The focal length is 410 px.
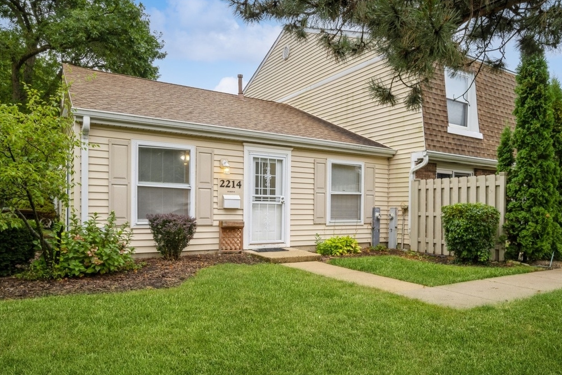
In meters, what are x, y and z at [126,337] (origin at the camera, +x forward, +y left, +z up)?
(3.41, 1.28, -1.25)

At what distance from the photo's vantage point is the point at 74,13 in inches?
590

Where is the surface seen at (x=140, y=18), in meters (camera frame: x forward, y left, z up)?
(17.13, 5.61, 6.78)

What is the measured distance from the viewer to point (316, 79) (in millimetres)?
12584

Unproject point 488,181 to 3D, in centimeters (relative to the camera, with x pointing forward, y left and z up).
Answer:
(772, -404, 11)

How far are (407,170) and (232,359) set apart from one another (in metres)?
7.72

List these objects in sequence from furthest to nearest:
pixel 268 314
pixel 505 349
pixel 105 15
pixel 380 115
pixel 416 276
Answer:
pixel 105 15, pixel 380 115, pixel 416 276, pixel 268 314, pixel 505 349

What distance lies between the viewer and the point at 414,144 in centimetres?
949

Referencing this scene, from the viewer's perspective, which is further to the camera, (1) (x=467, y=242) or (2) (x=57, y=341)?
(1) (x=467, y=242)

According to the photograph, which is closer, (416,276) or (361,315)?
(361,315)

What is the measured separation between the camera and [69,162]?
588cm

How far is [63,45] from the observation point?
1577 cm

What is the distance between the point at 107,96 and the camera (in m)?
8.24

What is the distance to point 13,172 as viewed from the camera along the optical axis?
15.9 feet

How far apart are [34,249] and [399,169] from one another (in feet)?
25.1

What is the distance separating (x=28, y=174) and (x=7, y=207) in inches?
30.9

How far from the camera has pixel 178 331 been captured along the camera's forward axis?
352 cm

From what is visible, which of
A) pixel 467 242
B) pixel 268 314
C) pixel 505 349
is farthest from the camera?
pixel 467 242

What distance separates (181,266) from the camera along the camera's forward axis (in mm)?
6688

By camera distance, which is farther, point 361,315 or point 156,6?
point 156,6

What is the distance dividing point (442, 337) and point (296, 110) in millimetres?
9633

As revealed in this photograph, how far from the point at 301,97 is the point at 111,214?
320 inches

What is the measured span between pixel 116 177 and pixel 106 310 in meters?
3.57
